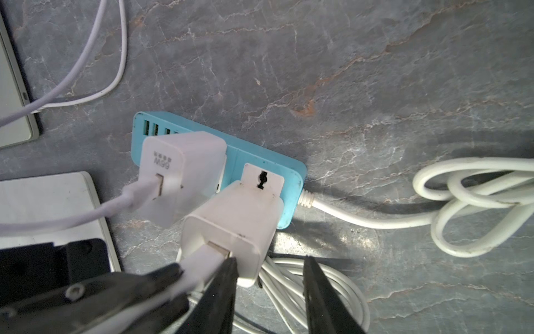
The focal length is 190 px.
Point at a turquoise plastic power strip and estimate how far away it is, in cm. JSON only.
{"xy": [154, 123], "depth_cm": 15.4}
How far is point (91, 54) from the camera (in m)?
0.194
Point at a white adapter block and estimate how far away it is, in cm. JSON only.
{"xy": [184, 158], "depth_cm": 10.1}
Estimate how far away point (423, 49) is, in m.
0.127
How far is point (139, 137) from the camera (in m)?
0.157
